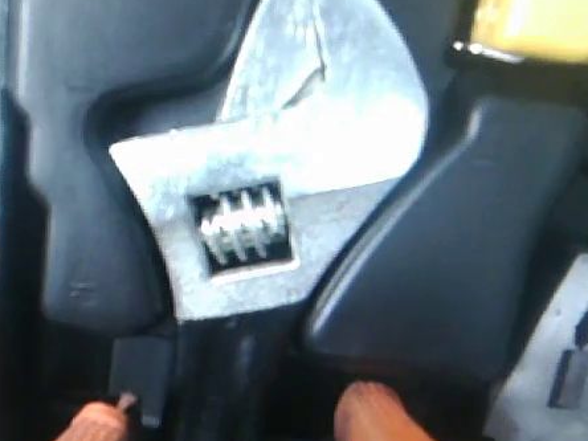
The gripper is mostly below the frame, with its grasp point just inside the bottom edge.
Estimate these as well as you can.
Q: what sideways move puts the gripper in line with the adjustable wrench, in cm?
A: Maybe 0.4 centimetres to the right.
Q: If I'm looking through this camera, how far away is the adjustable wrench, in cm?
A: Somewhere near 10.7 centimetres.
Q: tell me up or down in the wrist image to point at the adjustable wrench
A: Up, toward the adjustable wrench.
